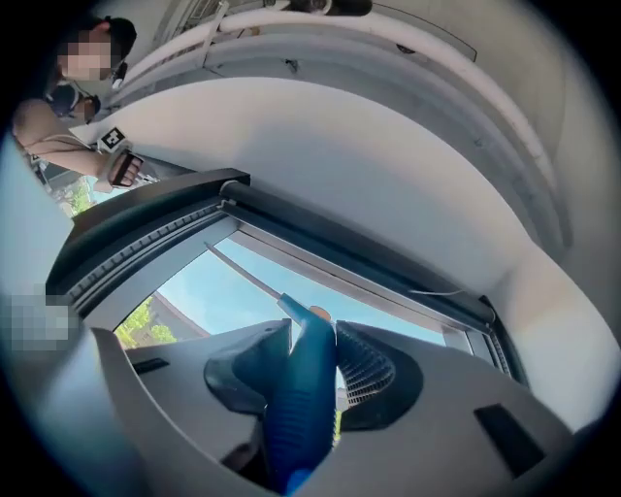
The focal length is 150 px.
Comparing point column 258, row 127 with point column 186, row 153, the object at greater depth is point column 186, row 153.
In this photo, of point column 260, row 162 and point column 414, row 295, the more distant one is point column 260, row 162.
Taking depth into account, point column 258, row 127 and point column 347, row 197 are 21.5 cm apart.
